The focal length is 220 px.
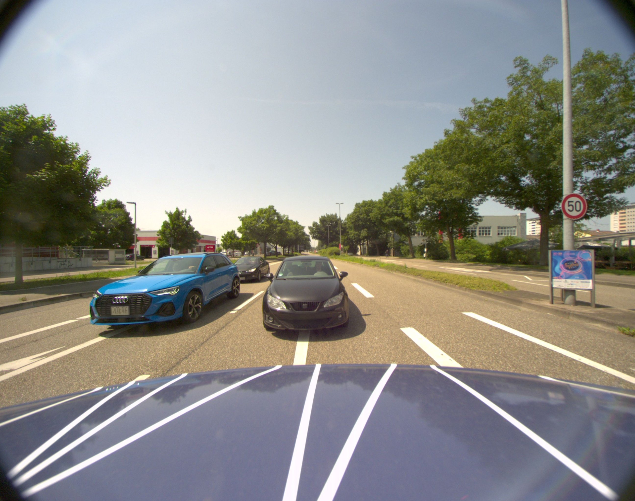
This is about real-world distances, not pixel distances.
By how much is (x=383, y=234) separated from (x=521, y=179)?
42776mm

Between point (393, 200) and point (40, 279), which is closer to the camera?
point (40, 279)

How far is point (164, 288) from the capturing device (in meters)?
4.69

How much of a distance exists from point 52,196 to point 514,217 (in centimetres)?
9621

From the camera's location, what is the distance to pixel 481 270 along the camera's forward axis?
741 inches

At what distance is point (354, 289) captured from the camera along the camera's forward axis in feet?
31.3

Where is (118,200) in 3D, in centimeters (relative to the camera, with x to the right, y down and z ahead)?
(-2902, -762, 3232)

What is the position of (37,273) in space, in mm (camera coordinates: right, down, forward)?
(-21247, 1514, 16859)

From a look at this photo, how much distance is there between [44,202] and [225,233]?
49.6 meters

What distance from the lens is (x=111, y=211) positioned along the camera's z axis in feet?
101

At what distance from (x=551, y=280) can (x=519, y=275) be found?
1329 centimetres

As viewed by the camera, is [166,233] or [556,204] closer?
[556,204]

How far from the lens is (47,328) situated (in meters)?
5.48

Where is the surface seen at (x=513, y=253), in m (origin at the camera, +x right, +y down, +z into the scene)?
(21.39, 0.02, 24.44)

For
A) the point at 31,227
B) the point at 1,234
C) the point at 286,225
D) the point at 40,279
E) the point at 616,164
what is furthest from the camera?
the point at 286,225

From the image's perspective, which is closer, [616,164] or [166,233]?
[616,164]

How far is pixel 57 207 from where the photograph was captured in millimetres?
10827

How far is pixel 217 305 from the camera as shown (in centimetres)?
730

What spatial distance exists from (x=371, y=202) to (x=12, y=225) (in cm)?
6024

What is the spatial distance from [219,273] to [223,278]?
0.63ft

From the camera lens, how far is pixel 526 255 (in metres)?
24.2

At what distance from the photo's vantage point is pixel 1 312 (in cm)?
659

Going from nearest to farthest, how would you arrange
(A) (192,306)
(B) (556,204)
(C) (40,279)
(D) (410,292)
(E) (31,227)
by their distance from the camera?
(A) (192,306), (D) (410,292), (E) (31,227), (C) (40,279), (B) (556,204)
